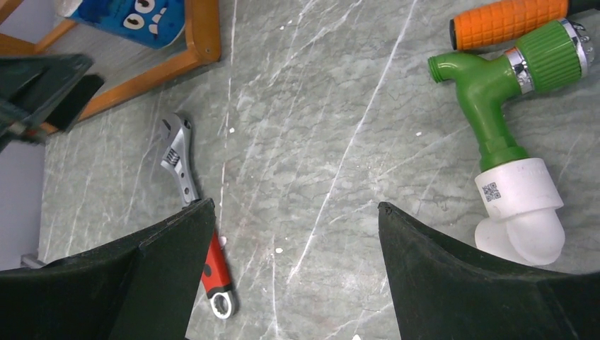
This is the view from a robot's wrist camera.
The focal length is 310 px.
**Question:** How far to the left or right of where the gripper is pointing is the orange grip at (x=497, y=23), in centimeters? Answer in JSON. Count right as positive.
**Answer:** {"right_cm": 12.9}

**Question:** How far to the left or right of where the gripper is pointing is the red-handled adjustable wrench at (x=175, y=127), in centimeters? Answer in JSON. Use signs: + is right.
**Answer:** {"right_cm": -15.4}

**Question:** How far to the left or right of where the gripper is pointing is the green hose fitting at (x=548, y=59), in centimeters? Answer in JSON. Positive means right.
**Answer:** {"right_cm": 14.5}

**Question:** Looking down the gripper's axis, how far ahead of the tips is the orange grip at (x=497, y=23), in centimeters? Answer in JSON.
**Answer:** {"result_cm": 11.7}

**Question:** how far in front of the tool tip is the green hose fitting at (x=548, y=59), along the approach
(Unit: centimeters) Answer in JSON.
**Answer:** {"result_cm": 7.8}

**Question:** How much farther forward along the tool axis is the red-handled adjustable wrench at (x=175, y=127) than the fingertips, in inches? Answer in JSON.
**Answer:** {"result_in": 7.8}

